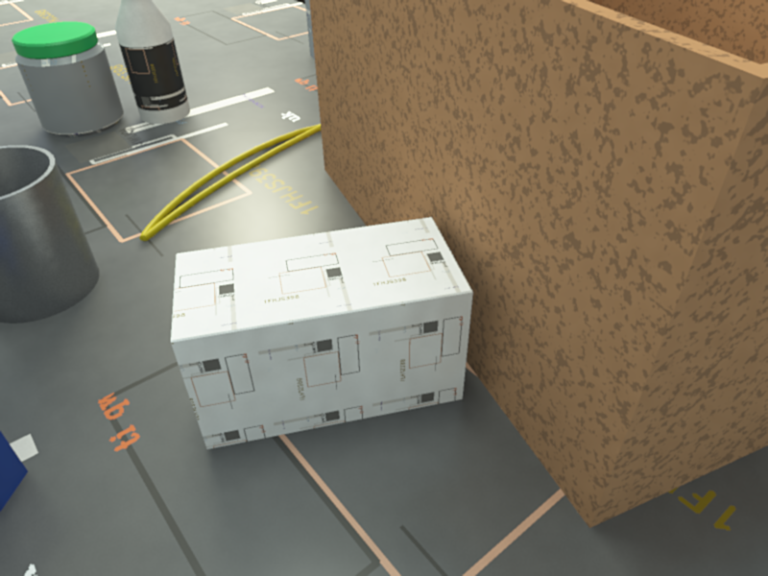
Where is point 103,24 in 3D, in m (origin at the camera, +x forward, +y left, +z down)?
(0.970, 0.455, -0.427)

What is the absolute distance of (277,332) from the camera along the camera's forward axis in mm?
289

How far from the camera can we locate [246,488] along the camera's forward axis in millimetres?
311

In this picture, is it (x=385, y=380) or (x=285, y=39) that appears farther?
(x=285, y=39)

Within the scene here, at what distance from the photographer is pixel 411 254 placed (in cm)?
32.6

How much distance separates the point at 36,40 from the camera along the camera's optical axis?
0.588 metres

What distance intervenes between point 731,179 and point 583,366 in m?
0.111

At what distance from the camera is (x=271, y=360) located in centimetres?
29.9

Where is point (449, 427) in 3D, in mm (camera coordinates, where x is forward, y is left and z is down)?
(339, -37, 79)

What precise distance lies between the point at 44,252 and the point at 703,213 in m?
0.385

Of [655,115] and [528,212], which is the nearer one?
[655,115]

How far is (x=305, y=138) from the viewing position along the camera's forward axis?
0.631 m

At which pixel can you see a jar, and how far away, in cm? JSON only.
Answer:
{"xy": [68, 78], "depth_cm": 60.1}

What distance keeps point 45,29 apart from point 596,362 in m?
0.646

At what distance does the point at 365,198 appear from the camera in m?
0.483

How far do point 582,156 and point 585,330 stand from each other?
73 mm

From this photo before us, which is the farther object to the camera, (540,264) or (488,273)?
(488,273)

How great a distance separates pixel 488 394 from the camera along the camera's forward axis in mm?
357
